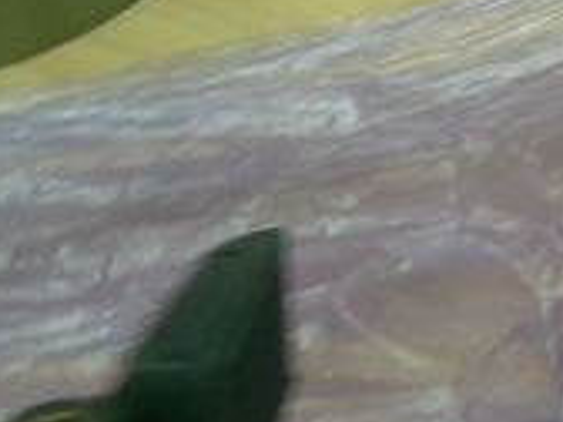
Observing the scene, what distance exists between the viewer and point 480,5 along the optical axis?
198 mm

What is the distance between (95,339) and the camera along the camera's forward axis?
13.5 cm

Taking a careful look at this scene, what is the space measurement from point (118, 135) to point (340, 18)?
0.066 meters

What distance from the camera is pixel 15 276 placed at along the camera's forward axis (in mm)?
159

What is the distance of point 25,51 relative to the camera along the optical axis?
196mm

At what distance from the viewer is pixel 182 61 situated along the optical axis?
0.193 m

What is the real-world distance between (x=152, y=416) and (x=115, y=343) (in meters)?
0.067

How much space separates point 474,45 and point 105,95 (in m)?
0.094

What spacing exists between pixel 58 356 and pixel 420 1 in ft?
0.430

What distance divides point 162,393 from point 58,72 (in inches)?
5.63

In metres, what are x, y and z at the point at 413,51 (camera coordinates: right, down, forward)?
(0.035, -0.042, 0.189)

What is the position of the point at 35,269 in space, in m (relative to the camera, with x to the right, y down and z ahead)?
(-0.048, 0.012, 0.159)

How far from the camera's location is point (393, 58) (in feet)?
0.616

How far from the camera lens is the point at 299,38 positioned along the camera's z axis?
0.640 feet

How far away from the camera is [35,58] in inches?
7.79

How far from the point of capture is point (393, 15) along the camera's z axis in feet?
0.649

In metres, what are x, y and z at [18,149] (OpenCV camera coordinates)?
(-0.058, -0.014, 0.180)
